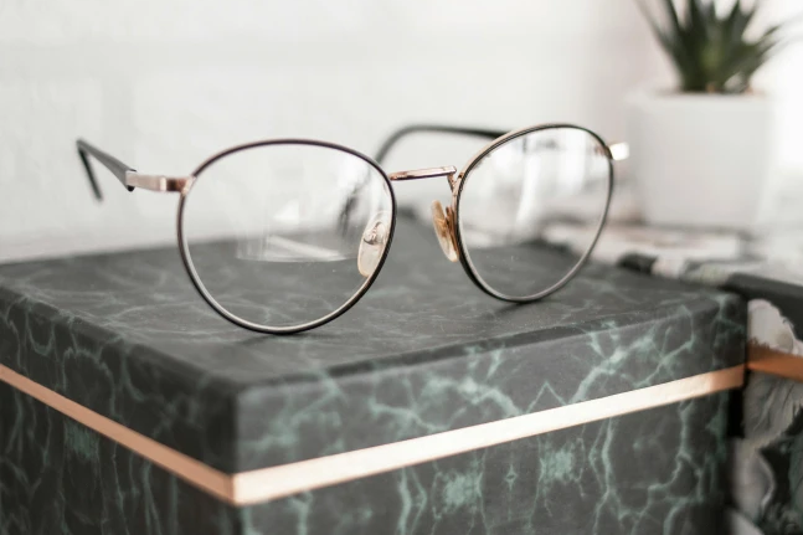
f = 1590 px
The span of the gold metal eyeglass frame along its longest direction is 126 millimetres.
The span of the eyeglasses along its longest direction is 129 millimetres.
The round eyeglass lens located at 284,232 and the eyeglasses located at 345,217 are 21 millimetres apart.
